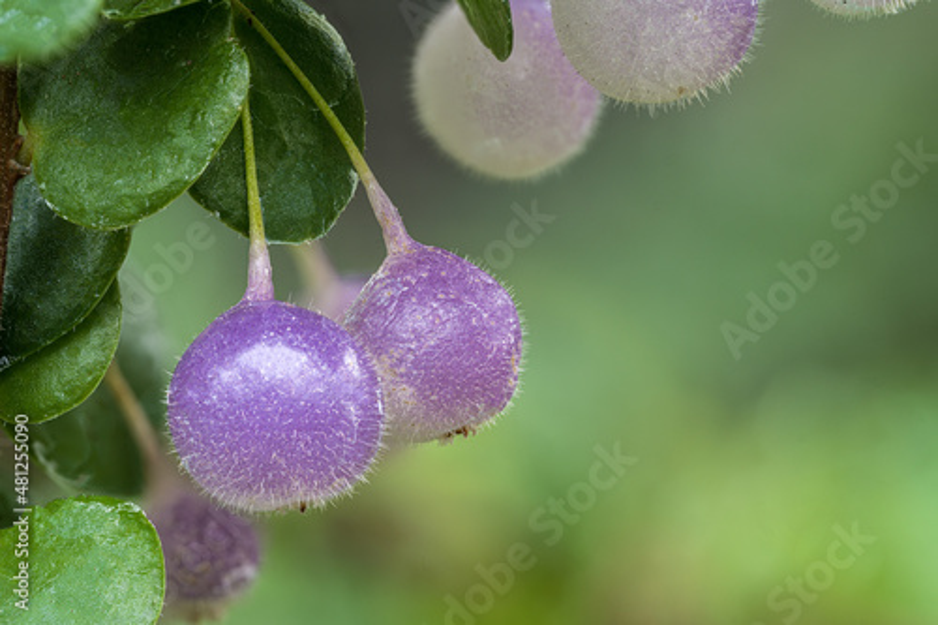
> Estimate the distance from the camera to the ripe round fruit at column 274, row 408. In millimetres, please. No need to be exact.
About 87 millimetres
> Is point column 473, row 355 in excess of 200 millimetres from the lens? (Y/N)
N
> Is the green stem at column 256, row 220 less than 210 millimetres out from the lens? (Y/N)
Y
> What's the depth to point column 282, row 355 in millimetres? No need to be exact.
About 87 millimetres
